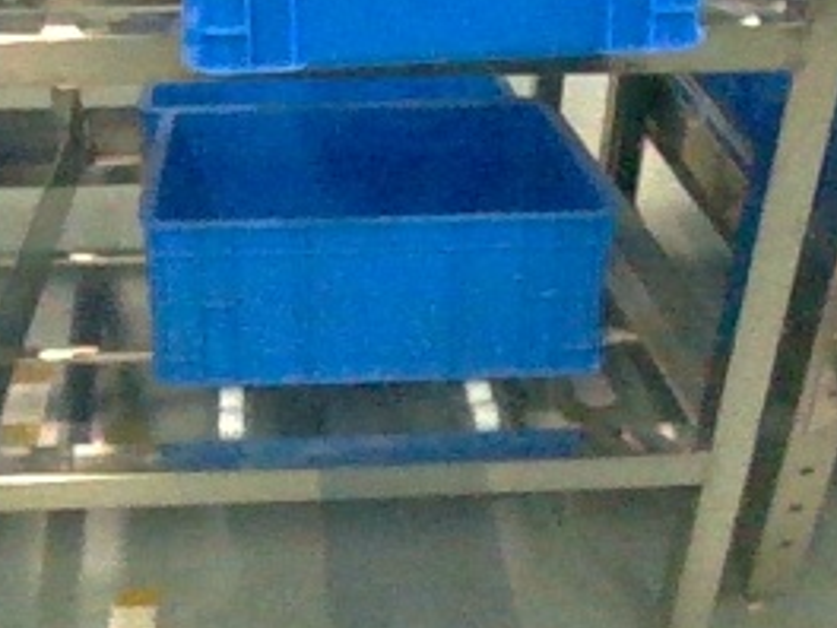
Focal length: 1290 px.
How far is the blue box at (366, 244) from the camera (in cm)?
112.3
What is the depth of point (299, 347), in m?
1.16
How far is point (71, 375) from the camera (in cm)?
136.8
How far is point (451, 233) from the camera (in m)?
1.12
